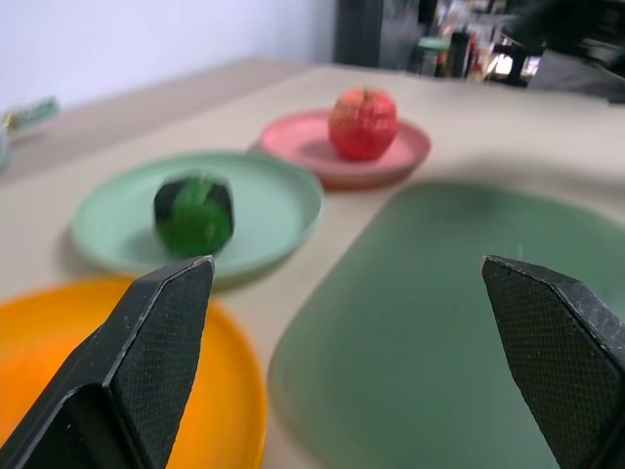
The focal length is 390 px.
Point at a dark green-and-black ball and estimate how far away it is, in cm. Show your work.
Pixel: (193, 217)
Opposite edges: (156, 220), (232, 213)
Span in the image = sqrt((232 - 156)^2 + (220 - 213)^2) = 76 px
Actual span ≈ 5.1 cm
Distance from the camera = focal length * actual span / span in the image = 390 * 5.1 / 76 = 26.2 cm
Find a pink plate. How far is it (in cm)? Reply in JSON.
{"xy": [296, 139], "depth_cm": 45.2}
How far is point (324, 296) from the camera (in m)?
0.249
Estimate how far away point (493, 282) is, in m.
0.097
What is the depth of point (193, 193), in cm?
25.6
